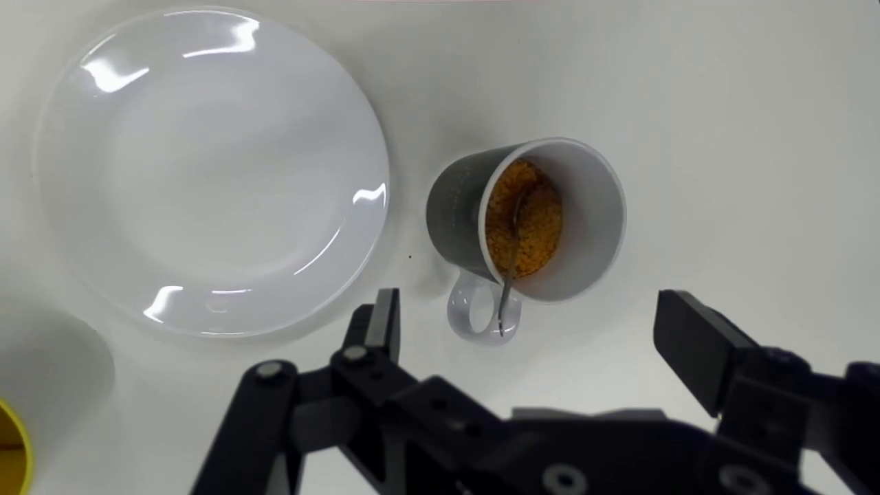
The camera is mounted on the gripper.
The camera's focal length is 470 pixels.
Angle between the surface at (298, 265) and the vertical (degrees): 81 degrees
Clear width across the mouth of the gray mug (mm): 84 mm
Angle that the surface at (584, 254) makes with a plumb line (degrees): 4 degrees
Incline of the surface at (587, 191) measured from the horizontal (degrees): 88 degrees
